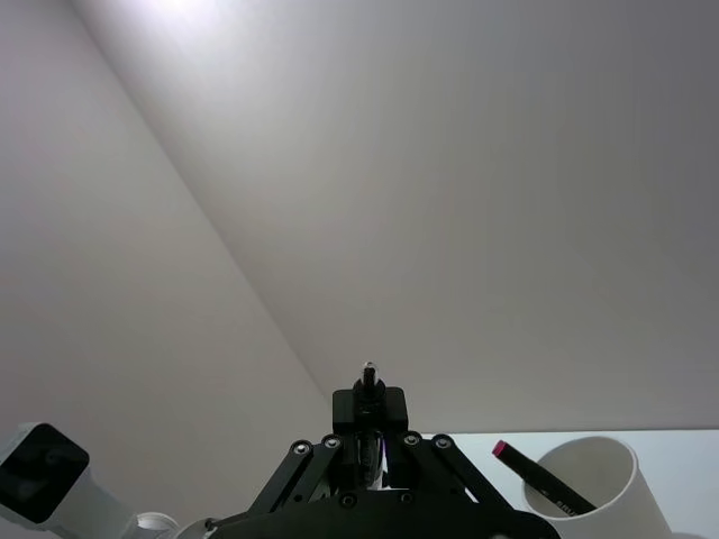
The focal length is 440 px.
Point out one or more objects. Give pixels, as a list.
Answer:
- red-capped marker (535, 473)

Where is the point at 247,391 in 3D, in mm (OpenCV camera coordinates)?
(-210, 224, 812)

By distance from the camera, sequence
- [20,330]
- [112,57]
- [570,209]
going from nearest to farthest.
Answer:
[570,209] → [20,330] → [112,57]

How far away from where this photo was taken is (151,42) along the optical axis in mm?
681

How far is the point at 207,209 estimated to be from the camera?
0.825m

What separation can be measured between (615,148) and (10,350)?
0.753 metres

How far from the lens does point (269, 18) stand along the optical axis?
536mm

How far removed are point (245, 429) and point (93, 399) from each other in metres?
0.258

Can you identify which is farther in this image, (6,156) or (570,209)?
(6,156)

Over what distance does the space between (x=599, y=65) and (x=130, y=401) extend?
0.743 metres

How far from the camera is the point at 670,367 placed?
1.632ft

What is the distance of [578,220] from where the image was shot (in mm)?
471

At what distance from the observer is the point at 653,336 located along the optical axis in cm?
49.6

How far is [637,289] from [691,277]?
5.0 centimetres

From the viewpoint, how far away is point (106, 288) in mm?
689

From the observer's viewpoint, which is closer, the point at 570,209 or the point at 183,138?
the point at 570,209

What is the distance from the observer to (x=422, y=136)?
1.656 ft

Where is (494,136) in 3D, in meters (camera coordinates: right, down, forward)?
(0.142, -0.142, 0.468)
